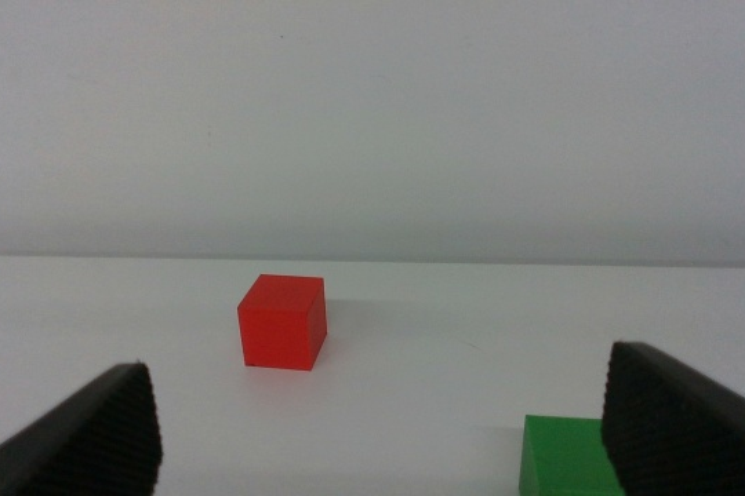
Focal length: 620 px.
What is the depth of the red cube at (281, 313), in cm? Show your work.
Real size ~ 6.6 cm
Edge pixels: (279, 367), (284, 276)
Apparent size = sqrt((284 - 279)**2 + (367 - 276)**2) = 91 px
Distance = focal length * real size / apparent size = 620 * 6.6 / 91 = 45.0 cm
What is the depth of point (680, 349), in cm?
45.8
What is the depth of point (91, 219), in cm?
67.4
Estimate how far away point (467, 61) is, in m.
0.576
